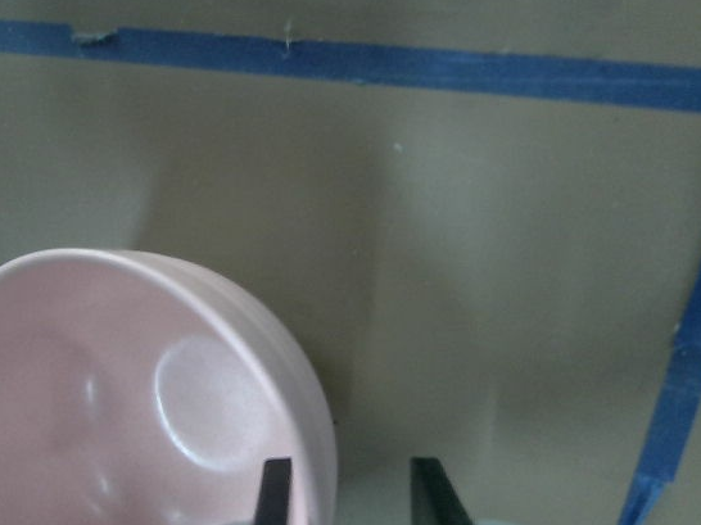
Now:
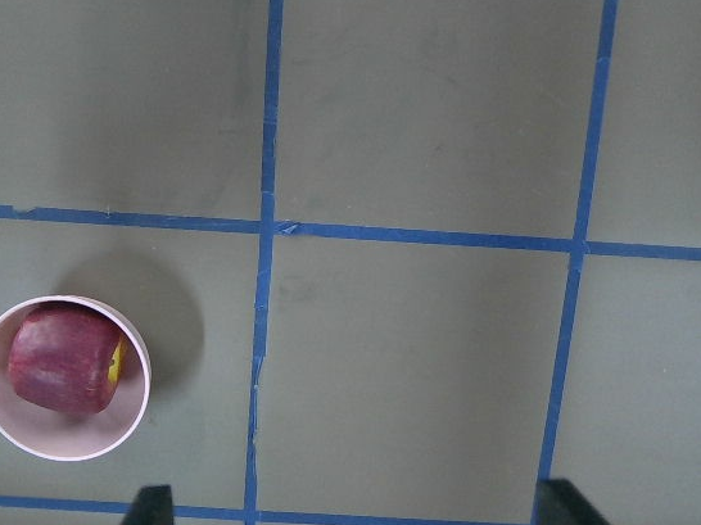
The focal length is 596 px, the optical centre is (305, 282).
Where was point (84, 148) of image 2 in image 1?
out of view
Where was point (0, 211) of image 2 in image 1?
[46, 38]
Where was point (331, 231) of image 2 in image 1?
out of view
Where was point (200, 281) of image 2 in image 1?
[509, 246]
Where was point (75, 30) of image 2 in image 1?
out of view
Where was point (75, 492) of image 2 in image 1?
out of view
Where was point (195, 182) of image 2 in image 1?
out of view
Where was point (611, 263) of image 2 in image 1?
out of view
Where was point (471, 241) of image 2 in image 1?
out of view
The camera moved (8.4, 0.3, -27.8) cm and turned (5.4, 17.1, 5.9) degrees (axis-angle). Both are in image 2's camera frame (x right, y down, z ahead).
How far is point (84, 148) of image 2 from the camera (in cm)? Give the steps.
In image 1: out of view, so can't triangulate
Depth by eye ≈ 43.1 cm
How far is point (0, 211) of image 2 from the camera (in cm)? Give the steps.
In image 1: (46, 38)
Lens distortion: small
Corrected for the turn = (46, 38) rotated by (-5.4, -17.1, -5.9) degrees = (-218, 101)
Shift in x = -218 − 0 = -218 px
Pixels from centre = -218 − 305 = -523 px
Depth = (focal length × move right − pixels from centre × move ahead) / shift = (596 × 8.4 − (-523) × (-27.8)) / (-218) = (5006.4 − 14539.4) / (-218) = -9533 / (-218) = 43.7 cm
